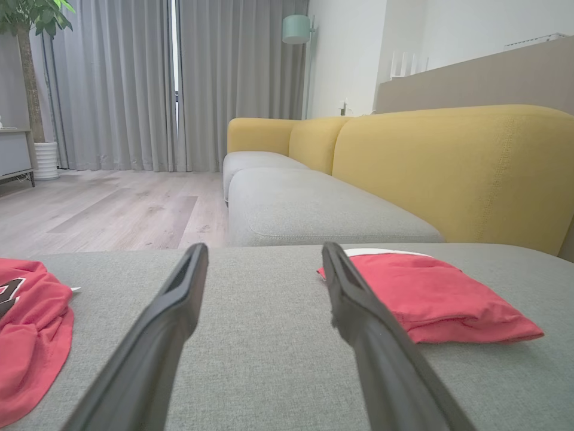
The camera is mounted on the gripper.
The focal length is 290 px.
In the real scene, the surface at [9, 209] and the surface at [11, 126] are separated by 4.4 feet, point to point.
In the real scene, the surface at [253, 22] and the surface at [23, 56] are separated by 7.8 feet, point to point.
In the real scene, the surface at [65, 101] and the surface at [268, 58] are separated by 8.0 feet, point to point.
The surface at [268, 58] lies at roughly 11.7 feet from the camera.
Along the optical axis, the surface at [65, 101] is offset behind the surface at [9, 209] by 4.6 feet.
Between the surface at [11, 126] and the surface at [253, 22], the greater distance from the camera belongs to the surface at [253, 22].
